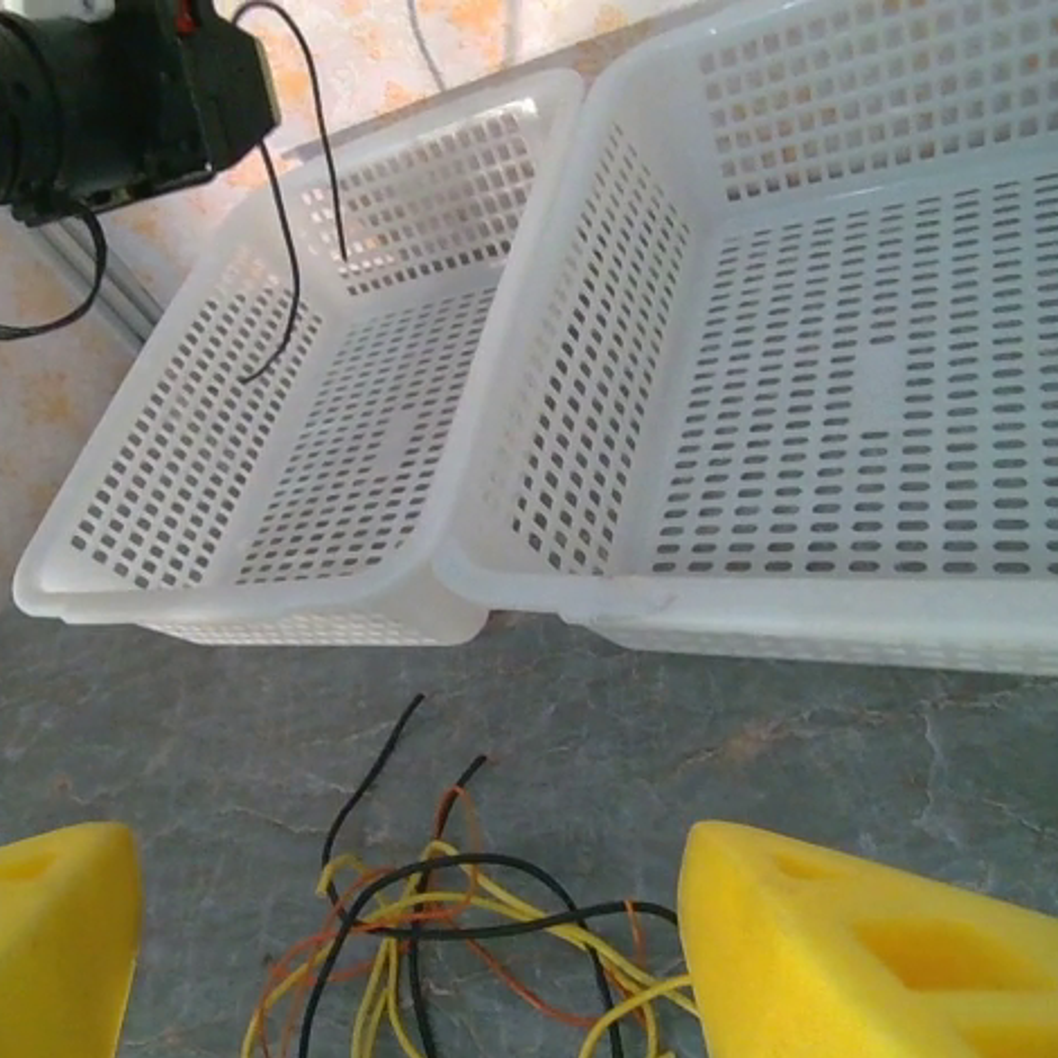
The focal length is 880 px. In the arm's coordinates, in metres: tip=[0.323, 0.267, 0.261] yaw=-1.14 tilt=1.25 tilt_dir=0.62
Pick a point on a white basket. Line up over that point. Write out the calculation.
White basket: pixel (800, 417)
Going straight down, the gripper lands: below the picture
Gap right in the picture: about 0.074 m
Gap up in the picture: about 0.269 m
Picture right, in the arm's axes = (cos(yaw), sin(yaw)) = (cos(-1.14), sin(-1.14)) = (0.418, -0.909)
Picture up, in the arm's axes = (-sin(yaw), cos(yaw)) = (0.909, 0.418)
Move = gap right * picture right + gap up * picture up = 0.074 * (0.418, -0.909) + 0.269 * (0.909, 0.418) = (0.275, 0.045) m
Goal = tip + move = (0.323, 0.267) + (0.275, 0.045) = (0.598, 0.312) m
Length of the move = sqrt(0.275^2 + 0.045^2) = 0.279 m
Lined up before moving (within 0.02 m)? 0.279 >= 0.02, so no
